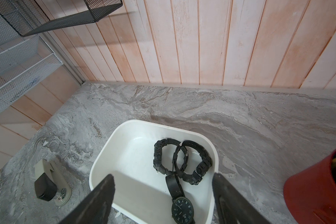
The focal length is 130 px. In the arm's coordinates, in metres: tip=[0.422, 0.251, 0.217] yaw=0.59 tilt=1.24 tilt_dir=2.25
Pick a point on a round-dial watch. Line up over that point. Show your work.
Round-dial watch: at (180, 206)
Spot straight below the gripper: (191, 214)
Error right in the picture ≈ -0.019 m
Error up in the picture ≈ 0.011 m
Picture right, in the arm's axes = (cos(yaw), sin(yaw)) = (cos(0.59), sin(0.59)) = (0.831, 0.556)
Picture up, in the arm's axes = (-sin(yaw), cos(yaw)) = (-0.556, 0.831)
Move = error right · picture right + error up · picture up = -0.019 · (0.831, 0.556) + 0.011 · (-0.556, 0.831) = (-0.022, -0.001) m
Goal = tip + move = (0.422, 0.251) + (-0.022, -0.001) = (0.400, 0.250) m
Length of the move = √((-0.022)² + (-0.001)²) = 0.022 m
Lined up before the move (within 0.02 m)? 0.022 ≥ 0.02, so no
